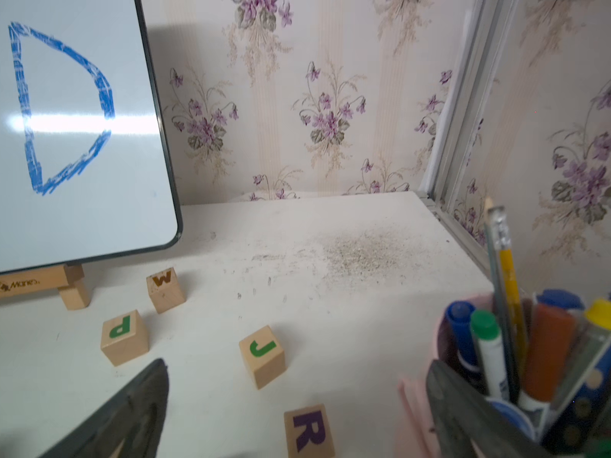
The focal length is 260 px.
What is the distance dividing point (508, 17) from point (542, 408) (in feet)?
1.525

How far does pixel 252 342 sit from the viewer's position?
21.8 centimetres

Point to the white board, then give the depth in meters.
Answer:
[46,218], 0.258 meters

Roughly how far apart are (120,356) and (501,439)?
28.0 cm

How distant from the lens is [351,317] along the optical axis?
0.893 ft

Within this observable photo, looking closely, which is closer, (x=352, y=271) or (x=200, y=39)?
(x=352, y=271)

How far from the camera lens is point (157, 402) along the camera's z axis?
8.7cm

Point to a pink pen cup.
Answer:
[413, 409]

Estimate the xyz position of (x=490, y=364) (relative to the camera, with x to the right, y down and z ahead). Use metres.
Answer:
(0.081, 0.056, 0.117)

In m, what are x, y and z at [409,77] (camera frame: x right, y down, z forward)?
(0.172, -0.236, 0.435)

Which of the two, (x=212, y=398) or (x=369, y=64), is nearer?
(x=212, y=398)

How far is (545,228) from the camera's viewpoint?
33.6 centimetres

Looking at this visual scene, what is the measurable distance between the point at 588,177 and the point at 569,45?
14.1cm

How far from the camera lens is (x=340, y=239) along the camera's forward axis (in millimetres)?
378

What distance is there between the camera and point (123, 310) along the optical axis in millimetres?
281

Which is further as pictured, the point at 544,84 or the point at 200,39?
the point at 200,39

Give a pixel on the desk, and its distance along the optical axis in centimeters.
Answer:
(324, 317), 27.2 centimeters

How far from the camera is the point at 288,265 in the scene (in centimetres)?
33.4

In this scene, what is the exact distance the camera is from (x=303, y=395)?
0.214 m

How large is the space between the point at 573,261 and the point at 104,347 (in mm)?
494
